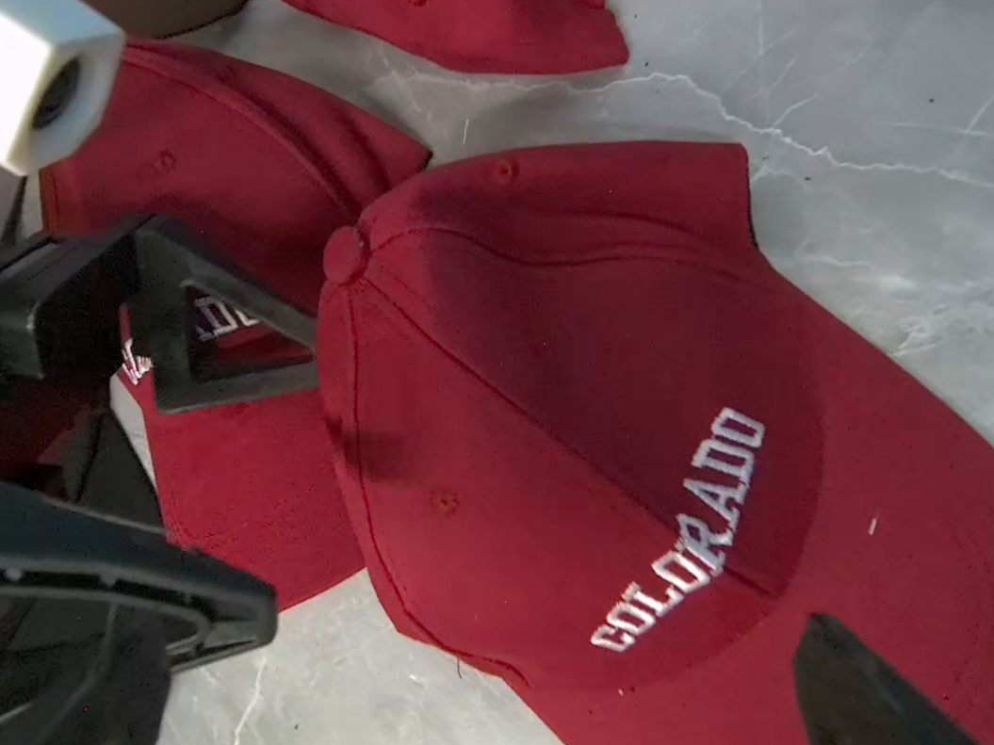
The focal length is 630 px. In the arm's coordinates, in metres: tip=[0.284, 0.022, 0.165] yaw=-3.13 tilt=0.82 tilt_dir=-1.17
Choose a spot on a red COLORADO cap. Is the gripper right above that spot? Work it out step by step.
Red COLORADO cap: pixel (224, 147)
Spot straight below the gripper: (592, 582)
Gap right in the image ≈ -0.141 m
Gap up in the image ≈ 0.142 m
Image right, in the arm's axes = (cos(yaw), sin(yaw)) = (cos(-3.13), sin(-3.13)) = (-1.000, -0.012)
Image up, in the arm's axes = (-sin(yaw), cos(yaw)) = (0.012, -1.000)
Move = gap right · image right + gap up · image up = -0.141 · (-1.000, -0.012) + 0.142 · (0.012, -1.000) = (0.143, -0.140) m
Target = tip + move = (0.284, 0.022) + (0.143, -0.140) = (0.427, -0.118) m
Distance to move = √(0.143² + (-0.140)²) = 0.200 m
Lined up (within 0.02 m)? 0.200 ≥ 0.02, so no
